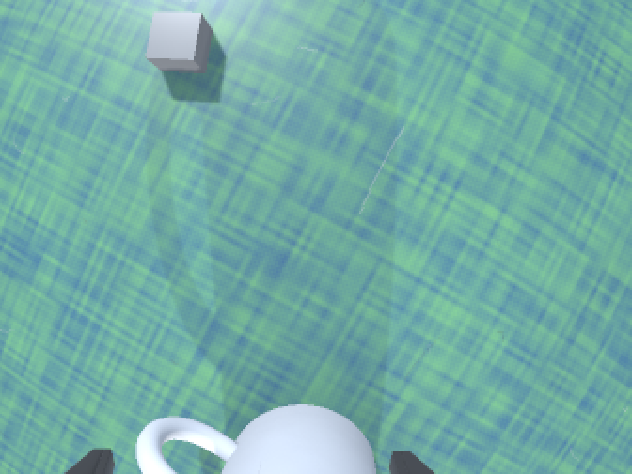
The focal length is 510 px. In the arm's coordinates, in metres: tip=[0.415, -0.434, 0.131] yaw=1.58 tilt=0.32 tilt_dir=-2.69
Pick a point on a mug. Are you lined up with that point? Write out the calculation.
Mug: at (277, 471)
Where the gripper would land: (282, 366)
Offset right in the picture ≈ 0.005 m
Offset up in the picture ≈ -0.019 m
Picture right, in the arm's axes = (cos(yaw), sin(yaw)) = (cos(1.58), sin(1.58)) = (-0.009, 1.000)
Picture up, in the arm's axes = (-sin(yaw), cos(yaw)) = (-1.000, -0.009)
Move = offset right × picture right + offset up × picture up = 0.005 × (-0.009, 1.000) + (-0.019) × (-1.000, -0.009) = (0.019, 0.005) m
Goal = tip + move = (0.415, -0.434) + (0.019, 0.005) = (0.434, -0.429) m
Length of the move = √(0.019² + 0.005²) = 0.01965 m
Lined up (within 0.02 m)? 0.01965 < 0.02, so yes
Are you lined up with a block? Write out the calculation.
Block: at (179, 42)
Where the gripper would land: (282, 366)
Offset right in the picture ≈ -0.042 m
Offset up in the picture ≈ 0.141 m
Picture right, in the arm's axes = (cos(yaw), sin(yaw)) = (cos(1.58), sin(1.58)) = (-0.009, 1.000)
Picture up, in the arm's axes = (-sin(yaw), cos(yaw)) = (-1.000, -0.009)
Move = offset right × picture right + offset up × picture up = -0.042 × (-0.009, 1.000) + 0.141 × (-1.000, -0.009) = (-0.141, -0.043) m
Goal = tip + move = (0.415, -0.434) + (-0.141, -0.043) = (0.274, -0.477) m
Length of the move = √((-0.141)² + (-0.043)²) = 0.147 m
Lined up (within 0.02 m)? 0.147 ≥ 0.02, so no
